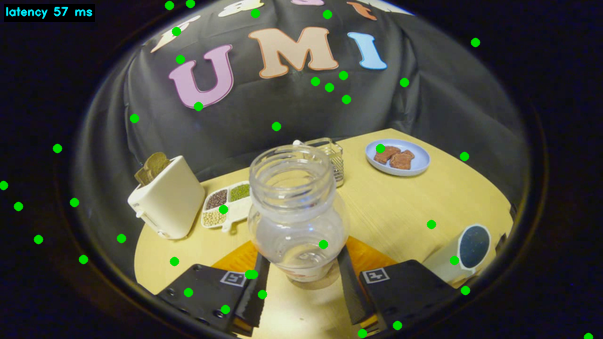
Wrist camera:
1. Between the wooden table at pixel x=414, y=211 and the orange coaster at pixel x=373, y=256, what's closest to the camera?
Pretty sure it's the orange coaster.
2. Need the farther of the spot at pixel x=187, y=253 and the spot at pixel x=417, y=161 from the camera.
It's the spot at pixel x=417, y=161.
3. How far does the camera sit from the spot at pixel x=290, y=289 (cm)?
15.9 centimeters or so.
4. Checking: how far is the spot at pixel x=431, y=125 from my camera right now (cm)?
It's roughly 72.8 centimeters from the lens.
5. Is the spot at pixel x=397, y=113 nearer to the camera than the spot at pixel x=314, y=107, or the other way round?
It looks like the spot at pixel x=314, y=107 is nearer.
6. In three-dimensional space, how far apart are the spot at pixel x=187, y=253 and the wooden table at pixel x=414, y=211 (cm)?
It's about 49.3 centimeters.
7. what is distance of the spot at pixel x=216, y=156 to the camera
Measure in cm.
Around 56.8 centimeters.
